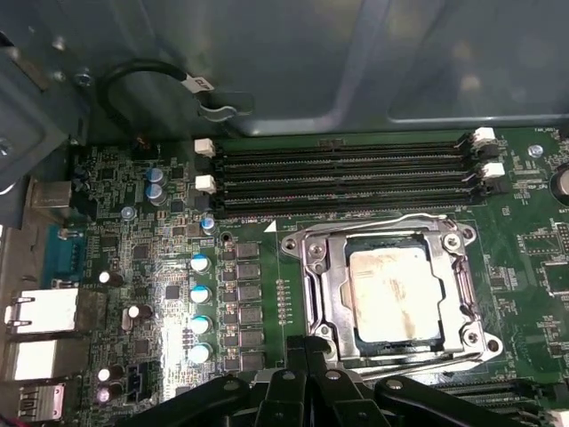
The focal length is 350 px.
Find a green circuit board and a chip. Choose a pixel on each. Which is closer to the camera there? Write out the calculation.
Green circuit board: pixel (518, 255), depth ≈ 18.4 cm
Chip: pixel (250, 315), depth ≈ 16.3 cm
Compare the depths: 16.3 < 18.4
Answer: chip
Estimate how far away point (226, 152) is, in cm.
18.9
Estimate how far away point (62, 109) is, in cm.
13.8
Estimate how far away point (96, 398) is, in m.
0.154
